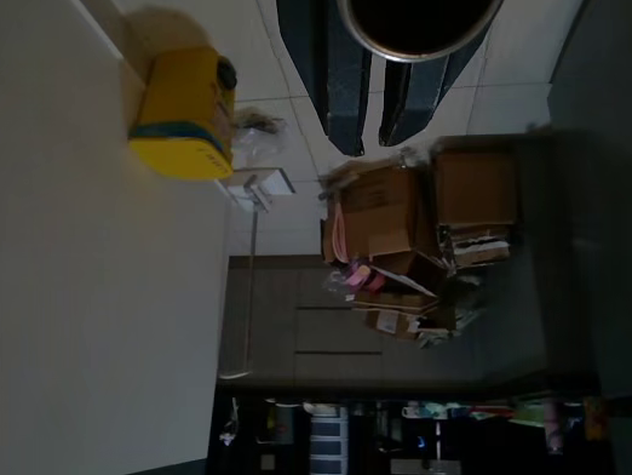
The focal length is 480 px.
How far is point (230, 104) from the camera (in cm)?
127.8
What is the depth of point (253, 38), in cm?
116.7
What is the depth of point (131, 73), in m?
1.146
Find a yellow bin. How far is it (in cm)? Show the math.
Position in the image: (181, 136)
Opposite edges: (141, 111), (231, 114)
Span in pixels = sqrt((231 - 141)^2 + (114 - 111)^2) = 90 px
Actual span: about 21.9 cm
Depth = focal length * actual span / span in pixels = 480 * 21.9 / 90 = 116.8 cm
